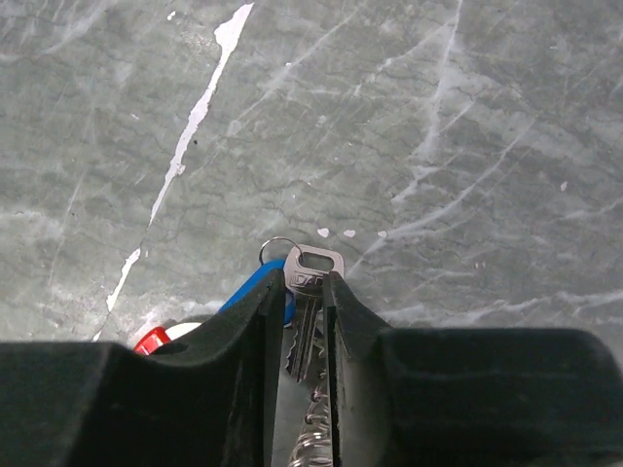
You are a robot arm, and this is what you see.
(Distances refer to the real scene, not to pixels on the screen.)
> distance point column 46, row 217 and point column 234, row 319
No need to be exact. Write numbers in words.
Thirteen centimetres
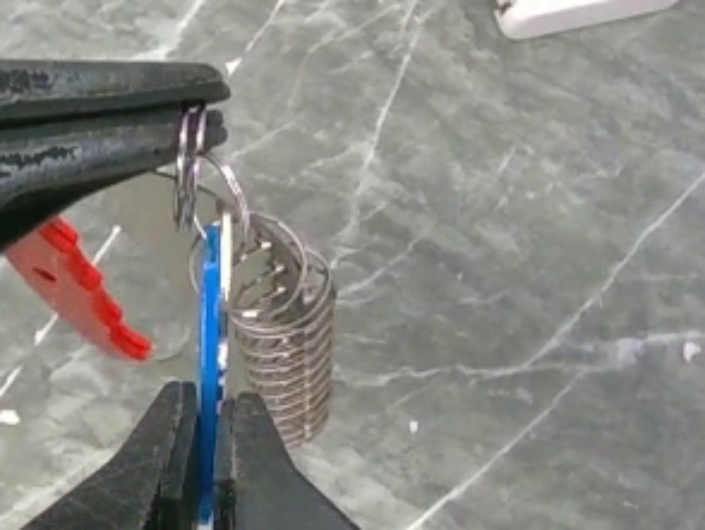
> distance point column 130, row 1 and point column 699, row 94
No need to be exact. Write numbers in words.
Thirty centimetres
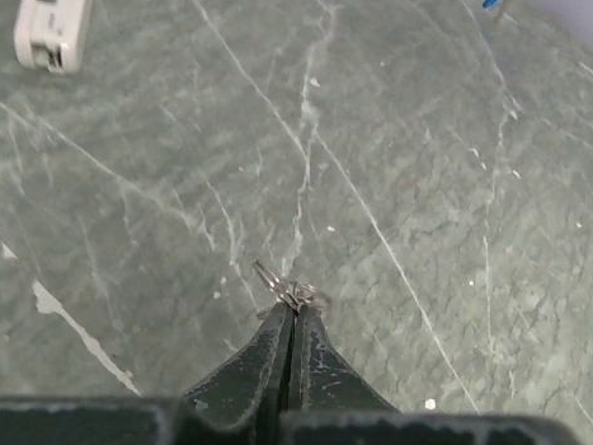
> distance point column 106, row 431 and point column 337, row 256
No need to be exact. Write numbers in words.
Thirty centimetres
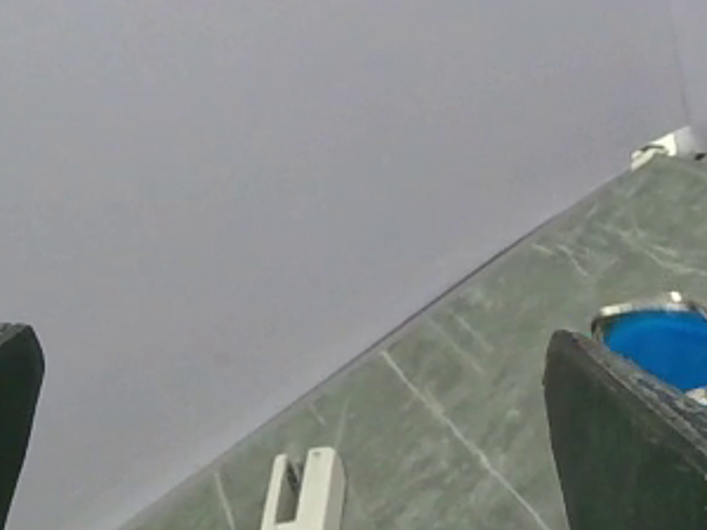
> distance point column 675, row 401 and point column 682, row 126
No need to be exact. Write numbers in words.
Eighty centimetres
